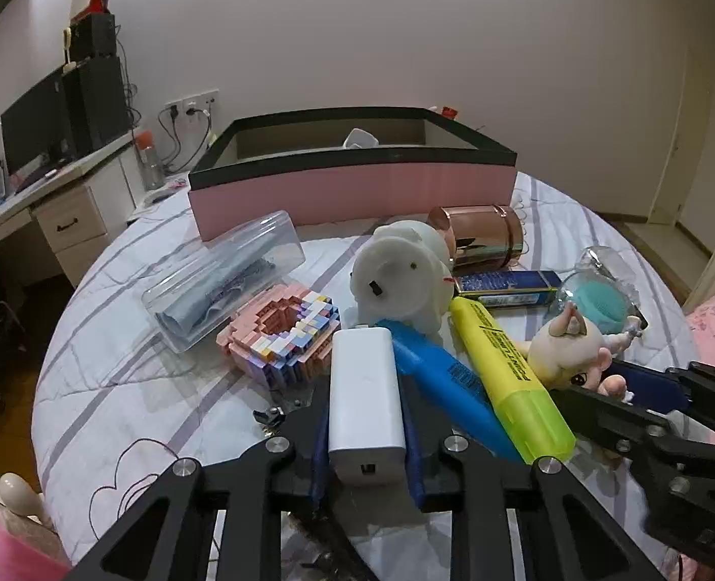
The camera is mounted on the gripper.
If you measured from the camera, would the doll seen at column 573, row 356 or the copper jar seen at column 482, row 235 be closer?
The doll is the nearer one.
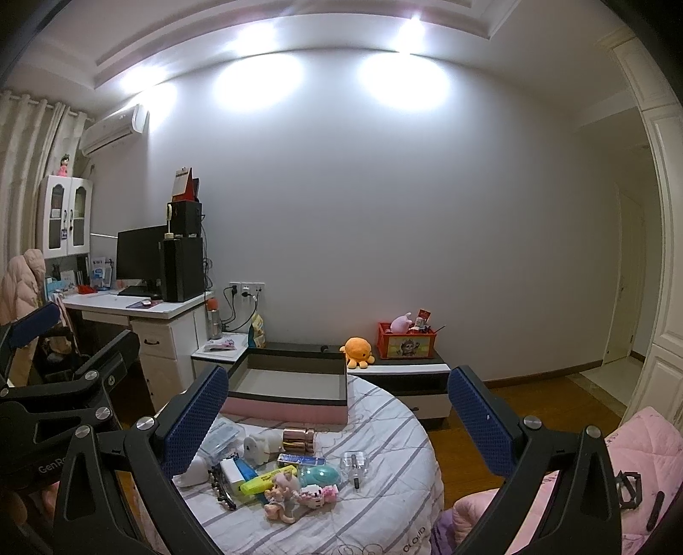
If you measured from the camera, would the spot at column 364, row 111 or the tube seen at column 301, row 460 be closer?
The tube seen at column 301, row 460 is the nearer one.
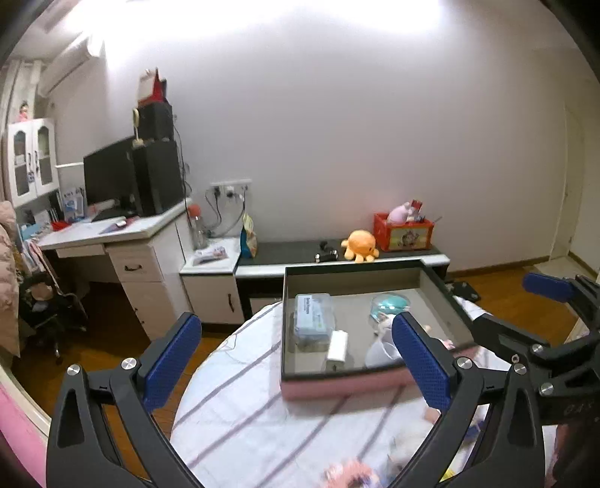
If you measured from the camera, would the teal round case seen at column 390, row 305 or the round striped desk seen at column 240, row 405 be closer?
The round striped desk is the nearer one.
